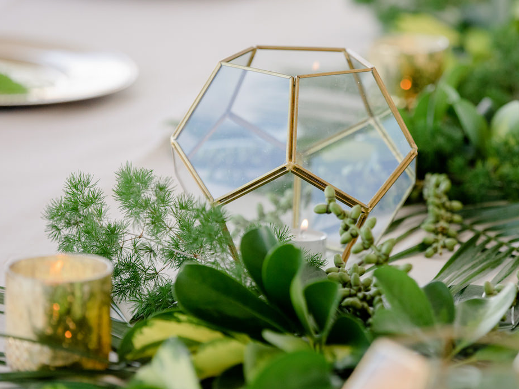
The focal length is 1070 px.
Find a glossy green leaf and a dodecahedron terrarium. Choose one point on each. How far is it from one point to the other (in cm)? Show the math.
Glossy green leaf: at (224, 301), depth: about 62.0 cm
Dodecahedron terrarium: at (294, 138), depth: about 70.0 cm
Offset in the image plane: about 10.7 cm
Depth offset = 70.0 - 62.0 = 8.0 cm
Total distance = sqrt(offset in the image plane^2 + depth offset^2) = sqrt(10.7^2 + 8.0^2) = 13.4 cm
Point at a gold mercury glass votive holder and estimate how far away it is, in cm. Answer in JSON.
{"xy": [58, 312], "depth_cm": 60.4}
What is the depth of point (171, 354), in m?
0.57
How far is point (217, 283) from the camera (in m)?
0.62
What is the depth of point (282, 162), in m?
0.71
